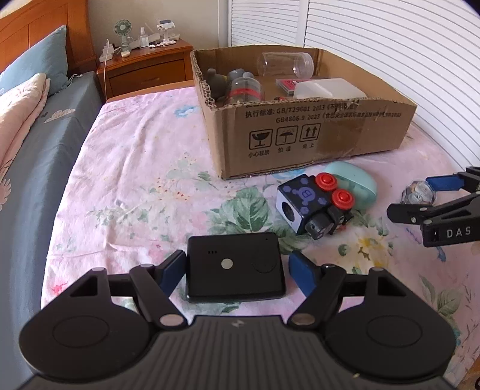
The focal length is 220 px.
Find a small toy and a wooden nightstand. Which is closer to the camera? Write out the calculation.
Small toy: at (310, 203), depth: about 16.0 cm
Wooden nightstand: at (147, 68), depth: about 85.4 cm
Depths: 16.0 < 85.4
Answer: small toy
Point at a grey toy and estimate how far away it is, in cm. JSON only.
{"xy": [217, 82], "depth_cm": 25.1}
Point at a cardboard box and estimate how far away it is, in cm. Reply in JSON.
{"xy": [252, 138], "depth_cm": 17.9}
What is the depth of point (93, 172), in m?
0.224
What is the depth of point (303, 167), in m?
0.222
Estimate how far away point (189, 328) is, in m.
0.056
